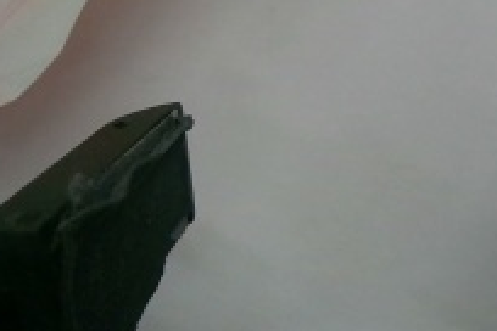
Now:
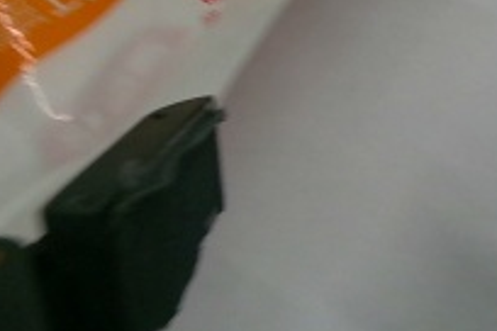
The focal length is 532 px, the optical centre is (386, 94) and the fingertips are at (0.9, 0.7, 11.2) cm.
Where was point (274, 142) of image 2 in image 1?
[185, 68]
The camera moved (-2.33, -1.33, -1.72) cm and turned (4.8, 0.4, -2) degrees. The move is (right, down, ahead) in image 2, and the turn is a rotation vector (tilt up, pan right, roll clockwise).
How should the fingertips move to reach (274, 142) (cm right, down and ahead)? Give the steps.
Match in image 1: (185, 68)
Lens distortion: small
With the camera's turn undone = (185, 68) rotated by (-4.8, -0.4, 2) degrees = (181, 106)
Shift in x = 181 - 274 = -93 px
Pixels from centre = 181 - 386 = -205 px
Depth = (focal length · move right - pixels from centre · move ahead) / shift = (532 · (-2.33) - (-205) · (-1.72)) / (-93) = (-1239.56 - 352.6) / (-93) = -1592.16 / (-93) = 17.1 cm
Right of the camera = (x - centre x) · depth / focal length = (274 - 386) · 17.1 / 532 = -3.6 cm
Down from the camera = (y - centre y) · depth / focal length = (142 - 94) · 17.1 / 532 = 1.5 cm
From the fingertips = (right, down, depth) - fingertips = (-3.6, 1.5, 17.1) - (0.9, 0.7, 11.2) = (-4.5, 0.8, 5.9) cm
Between the fingers? no
